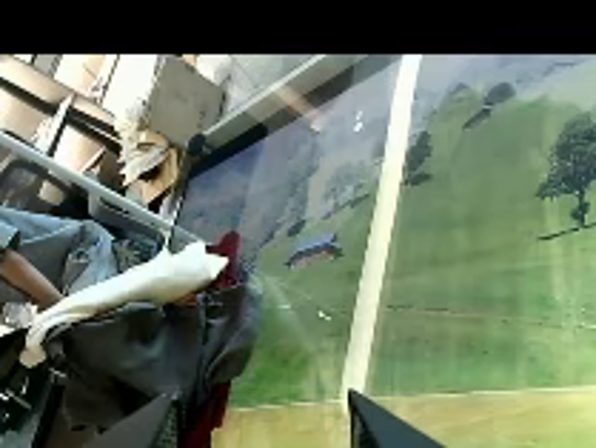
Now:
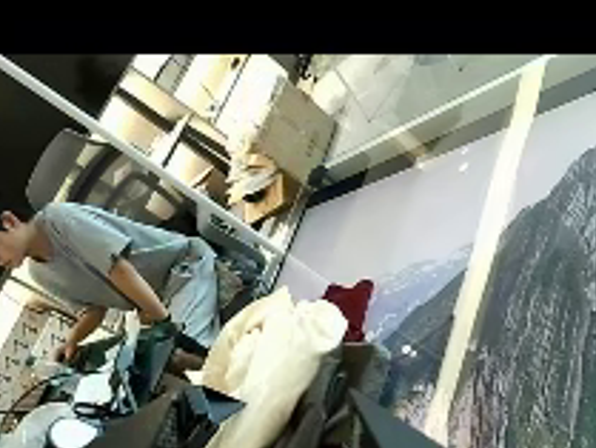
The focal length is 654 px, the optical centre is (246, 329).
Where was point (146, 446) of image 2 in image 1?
on the gripper
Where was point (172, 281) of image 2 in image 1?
[69, 268]
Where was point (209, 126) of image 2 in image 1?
[95, 107]
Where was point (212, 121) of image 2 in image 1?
[98, 101]
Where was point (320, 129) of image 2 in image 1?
[209, 100]
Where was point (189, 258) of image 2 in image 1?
[84, 243]
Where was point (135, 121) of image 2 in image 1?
[15, 107]
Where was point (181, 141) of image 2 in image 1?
[67, 124]
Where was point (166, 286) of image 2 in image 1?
[63, 275]
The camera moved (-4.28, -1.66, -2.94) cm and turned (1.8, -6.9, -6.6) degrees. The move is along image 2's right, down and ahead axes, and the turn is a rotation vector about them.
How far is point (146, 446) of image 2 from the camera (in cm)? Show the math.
Match in image 1: it moves with the camera, so can't triangulate
Estimated depth: about 13.3 cm
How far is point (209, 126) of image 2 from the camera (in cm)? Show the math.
Match in image 1: (95, 107)
Lens distortion: small
Without the rotation = (95, 107) rotated by (-1.8, 6.9, 6.6) degrees = (201, 122)
Parallax in x = 201 - 209 = -8 px, too small to triangulate
Estimated depth: about 402.4 cm
